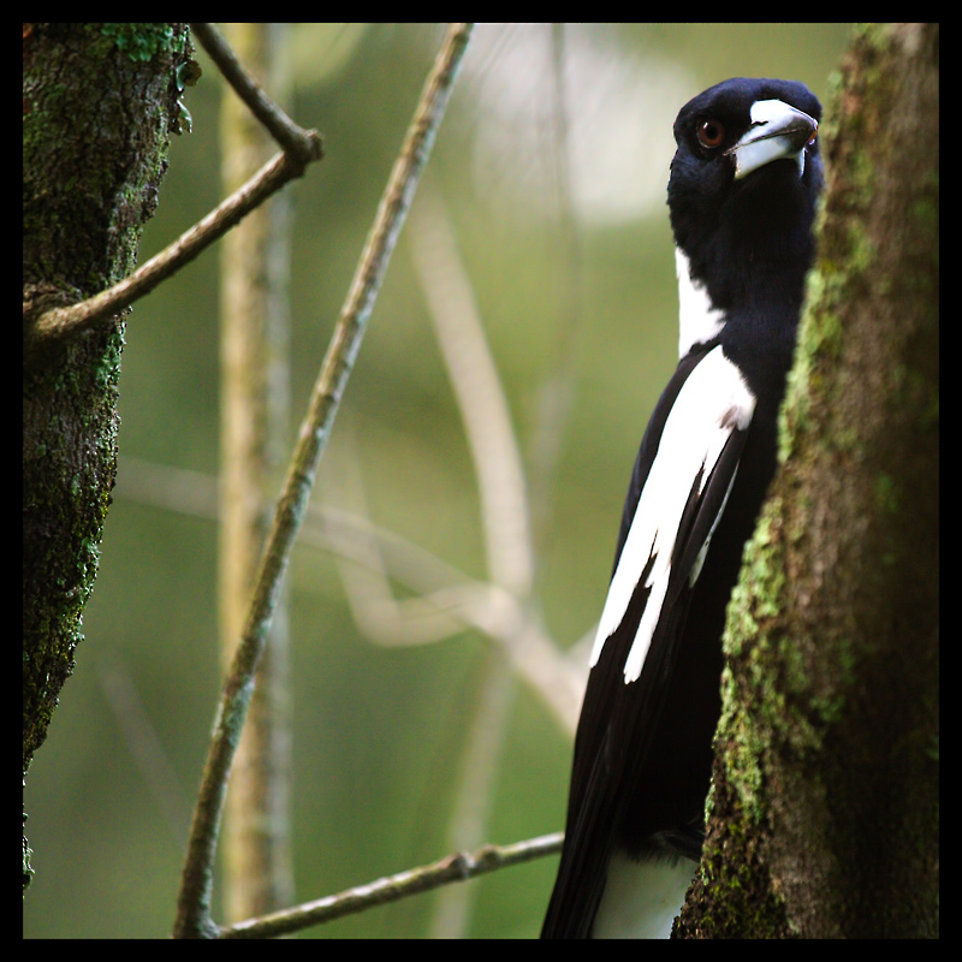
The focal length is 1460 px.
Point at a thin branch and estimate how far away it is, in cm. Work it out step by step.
Pixel: (304, 479)
Edge pixels: (174, 933), (456, 24)
Span in the image = √((456 − 174)² + (933 − 24)²) = 952 px
Physical span ≈ 31.5 cm
Distance = focal length × physical span ÷ span in the image = 1460 × 31.5 ÷ 952 = 48.3 cm
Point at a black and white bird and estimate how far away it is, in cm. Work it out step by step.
Pixel: (692, 511)
Edge pixels: (607, 932), (770, 84)
Span in the image = √((770 − 607)² + (932 − 84)²) = 864 px
Physical span ≈ 31.2 cm
Distance = focal length × physical span ÷ span in the image = 1460 × 31.2 ÷ 864 = 52.7 cm
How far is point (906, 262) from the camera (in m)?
0.326
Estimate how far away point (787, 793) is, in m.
0.358
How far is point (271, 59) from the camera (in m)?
0.739
